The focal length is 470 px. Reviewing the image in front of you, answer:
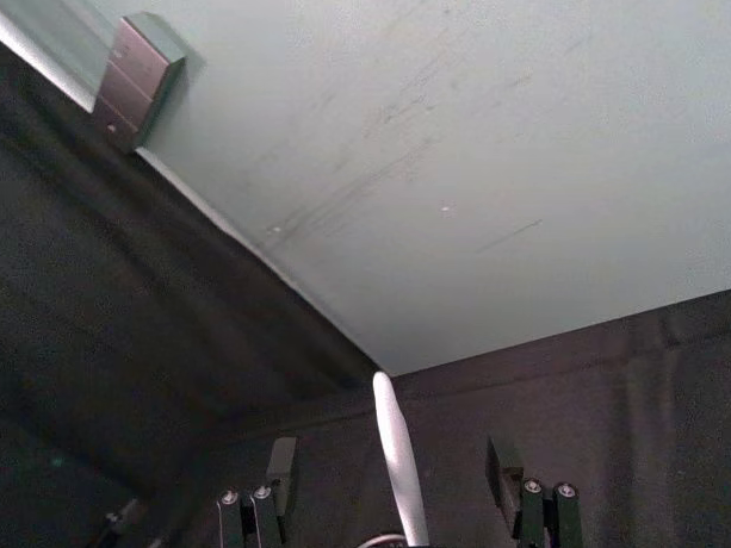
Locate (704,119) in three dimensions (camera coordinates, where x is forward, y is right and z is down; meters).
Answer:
(0.514, 0.371, -0.169)

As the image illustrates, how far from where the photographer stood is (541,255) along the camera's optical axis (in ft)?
2.36

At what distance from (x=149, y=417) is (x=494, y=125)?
755mm

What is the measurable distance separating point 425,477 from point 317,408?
0.23 metres

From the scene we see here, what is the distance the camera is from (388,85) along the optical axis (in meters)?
0.62

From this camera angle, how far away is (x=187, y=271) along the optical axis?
0.90 metres

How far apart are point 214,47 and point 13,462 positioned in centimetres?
71.5

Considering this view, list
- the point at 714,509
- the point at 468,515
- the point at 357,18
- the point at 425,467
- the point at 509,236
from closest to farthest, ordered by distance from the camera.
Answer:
the point at 714,509
the point at 468,515
the point at 425,467
the point at 357,18
the point at 509,236

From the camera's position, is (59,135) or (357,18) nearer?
(357,18)

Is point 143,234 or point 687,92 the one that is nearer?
point 687,92

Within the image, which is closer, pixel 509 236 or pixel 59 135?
pixel 509 236

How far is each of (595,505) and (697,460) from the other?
6.4 cm

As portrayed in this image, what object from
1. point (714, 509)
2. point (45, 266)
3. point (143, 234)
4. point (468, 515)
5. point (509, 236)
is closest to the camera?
point (714, 509)

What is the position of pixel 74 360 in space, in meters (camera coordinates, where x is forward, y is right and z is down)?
(0.791, -0.497, 0.148)

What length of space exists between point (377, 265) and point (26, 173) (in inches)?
24.35

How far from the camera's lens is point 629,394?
321 millimetres

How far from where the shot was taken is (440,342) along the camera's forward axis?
0.96 m

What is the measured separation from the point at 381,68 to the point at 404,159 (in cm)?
13.3

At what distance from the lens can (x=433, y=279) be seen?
0.84m

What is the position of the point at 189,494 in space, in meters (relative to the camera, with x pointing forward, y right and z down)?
(0.707, -0.269, 0.338)

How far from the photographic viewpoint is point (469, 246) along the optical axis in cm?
75.8

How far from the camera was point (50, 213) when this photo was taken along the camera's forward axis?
0.79m

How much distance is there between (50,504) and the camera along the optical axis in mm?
747
